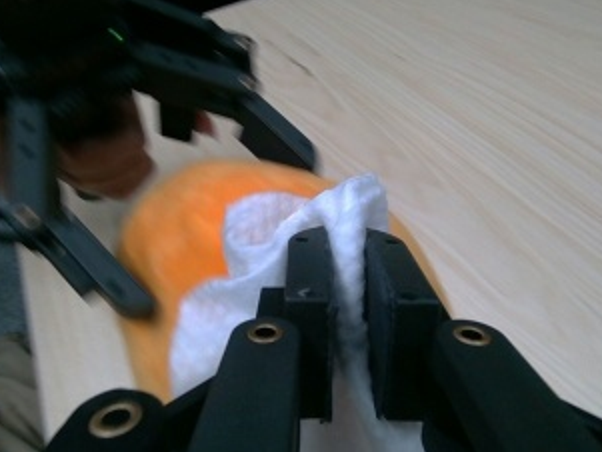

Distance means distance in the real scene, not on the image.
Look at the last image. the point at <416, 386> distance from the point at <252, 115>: 0.131 m
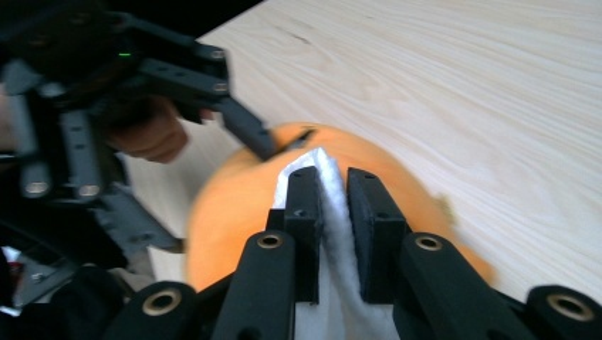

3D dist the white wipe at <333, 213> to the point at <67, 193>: 0.124 m
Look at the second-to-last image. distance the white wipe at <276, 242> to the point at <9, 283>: 1.283 m
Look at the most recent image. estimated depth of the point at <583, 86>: 0.232 m
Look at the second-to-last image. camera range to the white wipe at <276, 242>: 0.100 m
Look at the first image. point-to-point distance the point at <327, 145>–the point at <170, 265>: 0.225 m
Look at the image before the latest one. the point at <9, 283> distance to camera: 1.125 m
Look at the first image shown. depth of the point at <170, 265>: 0.117 m
